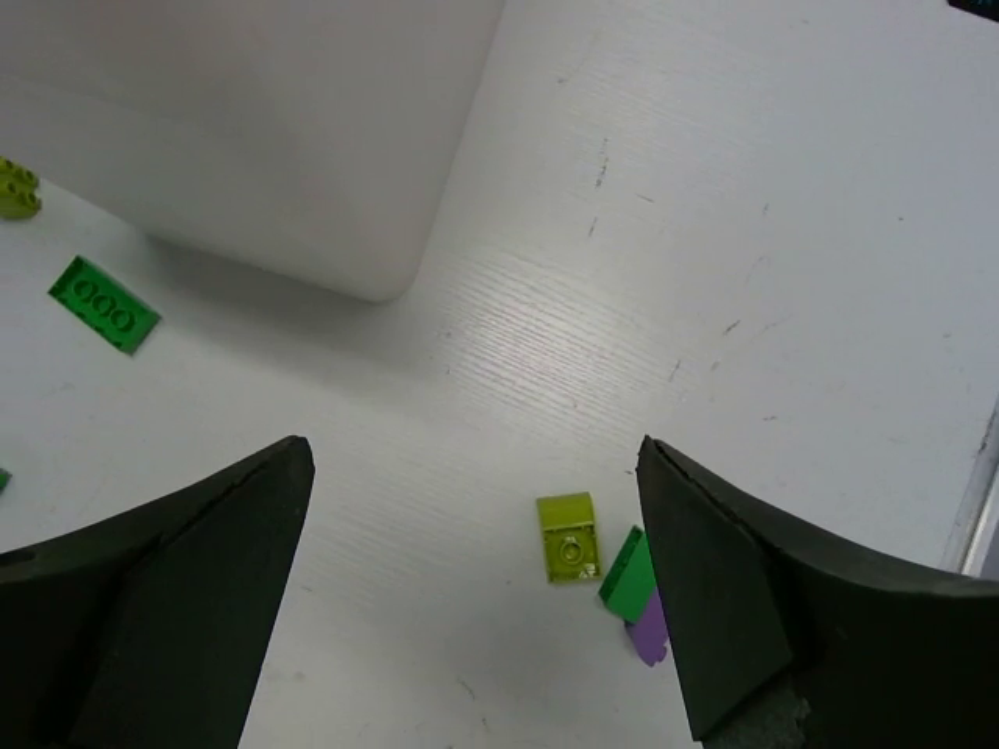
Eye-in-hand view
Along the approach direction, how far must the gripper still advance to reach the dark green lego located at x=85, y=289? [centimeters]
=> Estimated 21.1 centimeters.
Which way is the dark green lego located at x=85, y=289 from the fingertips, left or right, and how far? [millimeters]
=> For the dark green lego located at x=85, y=289: 263 millimeters left.
